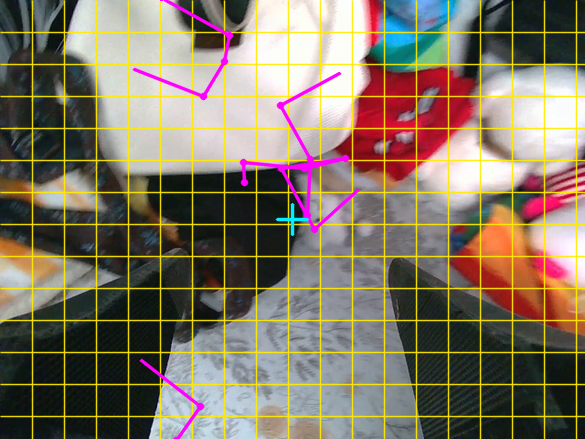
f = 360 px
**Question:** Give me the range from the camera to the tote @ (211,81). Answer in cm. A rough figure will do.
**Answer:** 30 centimeters.

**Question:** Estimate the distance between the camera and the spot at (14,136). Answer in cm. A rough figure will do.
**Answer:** 28 centimeters.

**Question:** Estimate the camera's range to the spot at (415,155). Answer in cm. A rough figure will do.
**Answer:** 37 centimeters.

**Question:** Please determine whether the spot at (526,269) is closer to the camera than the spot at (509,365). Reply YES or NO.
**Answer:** NO.

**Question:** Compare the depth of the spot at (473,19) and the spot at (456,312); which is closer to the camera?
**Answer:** The spot at (456,312).

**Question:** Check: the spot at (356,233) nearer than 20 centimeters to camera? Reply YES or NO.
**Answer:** NO.

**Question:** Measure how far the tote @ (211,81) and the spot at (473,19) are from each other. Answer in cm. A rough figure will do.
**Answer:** 38 centimeters.

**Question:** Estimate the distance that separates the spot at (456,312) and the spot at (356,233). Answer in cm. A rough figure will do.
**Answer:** 36 centimeters.

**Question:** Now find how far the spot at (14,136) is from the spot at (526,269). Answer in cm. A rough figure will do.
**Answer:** 53 centimeters.

